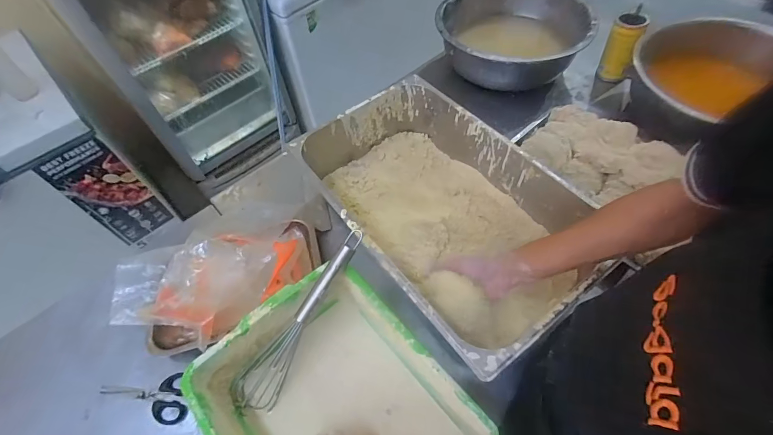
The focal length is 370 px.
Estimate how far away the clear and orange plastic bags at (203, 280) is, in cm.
63.9
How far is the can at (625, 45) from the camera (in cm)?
90.6
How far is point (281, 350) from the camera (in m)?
0.527
